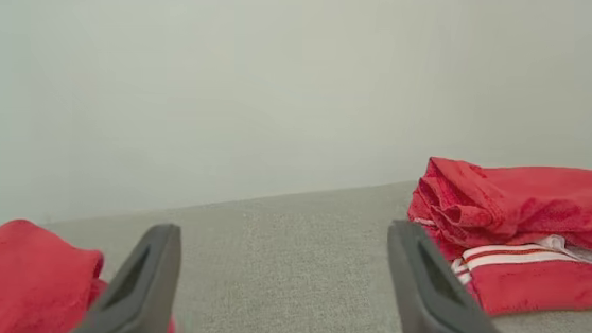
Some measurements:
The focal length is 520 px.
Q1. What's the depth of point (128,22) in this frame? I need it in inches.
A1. Close to 23.8 in.

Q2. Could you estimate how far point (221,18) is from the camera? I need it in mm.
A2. It's about 607 mm away.

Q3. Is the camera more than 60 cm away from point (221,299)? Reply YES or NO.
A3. NO

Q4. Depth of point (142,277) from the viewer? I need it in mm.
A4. About 91 mm.

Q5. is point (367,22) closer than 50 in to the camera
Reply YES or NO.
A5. YES

